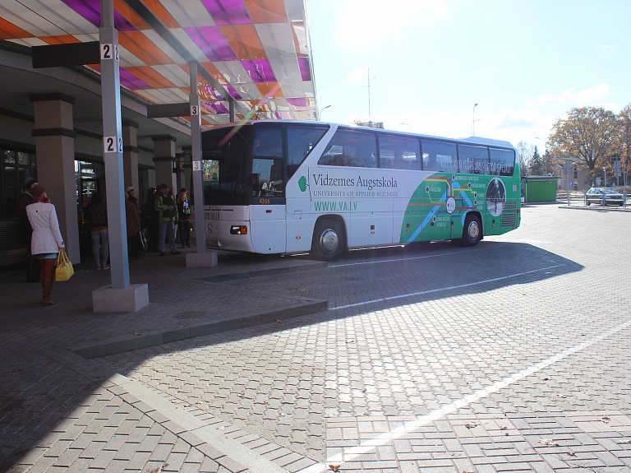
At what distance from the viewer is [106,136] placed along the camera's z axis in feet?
24.7

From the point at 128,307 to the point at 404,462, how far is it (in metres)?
5.32

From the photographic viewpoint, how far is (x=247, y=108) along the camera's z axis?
1939 centimetres

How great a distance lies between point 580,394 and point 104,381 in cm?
426

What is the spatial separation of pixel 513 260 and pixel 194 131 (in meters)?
9.01

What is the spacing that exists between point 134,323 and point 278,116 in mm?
15670

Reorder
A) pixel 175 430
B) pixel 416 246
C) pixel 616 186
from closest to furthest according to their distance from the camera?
pixel 175 430 < pixel 416 246 < pixel 616 186

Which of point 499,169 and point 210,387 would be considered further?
point 499,169

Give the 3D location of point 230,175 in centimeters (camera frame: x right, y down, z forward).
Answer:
(-211, -151, 1297)

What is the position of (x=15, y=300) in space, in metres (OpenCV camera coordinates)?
(-5.01, 1.07, 8.71)

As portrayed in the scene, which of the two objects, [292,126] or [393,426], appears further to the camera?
[292,126]

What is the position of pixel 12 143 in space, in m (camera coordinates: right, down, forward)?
(-8.81, -2.70, 15.21)

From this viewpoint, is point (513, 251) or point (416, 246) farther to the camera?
point (416, 246)

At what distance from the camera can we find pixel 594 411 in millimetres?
4254

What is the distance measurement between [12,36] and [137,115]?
6646mm

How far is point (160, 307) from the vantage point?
7.94 metres

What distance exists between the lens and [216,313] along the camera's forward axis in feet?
24.8

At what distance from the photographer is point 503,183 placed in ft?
64.7

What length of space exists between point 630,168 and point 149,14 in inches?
3071

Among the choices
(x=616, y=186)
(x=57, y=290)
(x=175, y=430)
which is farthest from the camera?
(x=616, y=186)

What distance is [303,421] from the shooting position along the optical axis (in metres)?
4.12

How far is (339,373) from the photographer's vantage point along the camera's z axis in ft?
17.3

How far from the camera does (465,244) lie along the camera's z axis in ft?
60.6
